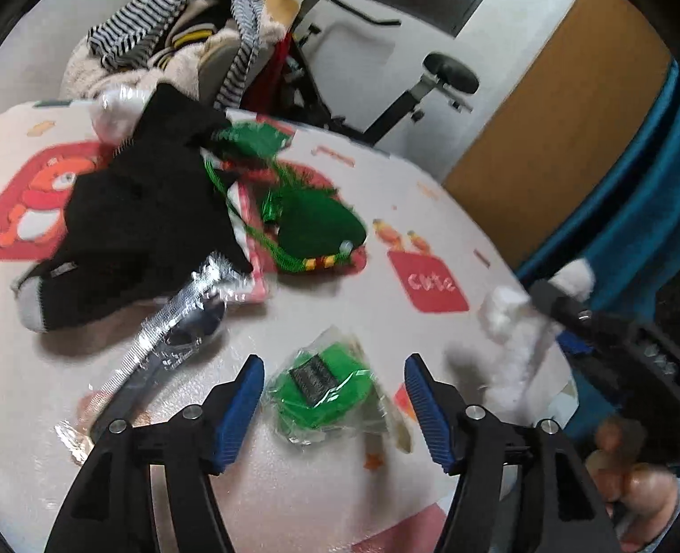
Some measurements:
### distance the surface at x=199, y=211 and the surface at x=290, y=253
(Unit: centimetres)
6.5

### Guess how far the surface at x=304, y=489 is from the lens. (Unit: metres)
0.106

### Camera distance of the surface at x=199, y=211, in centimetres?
14.1

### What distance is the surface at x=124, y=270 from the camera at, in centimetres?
10.1

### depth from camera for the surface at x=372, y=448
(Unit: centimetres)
13.6

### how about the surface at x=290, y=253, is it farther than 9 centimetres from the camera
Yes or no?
yes

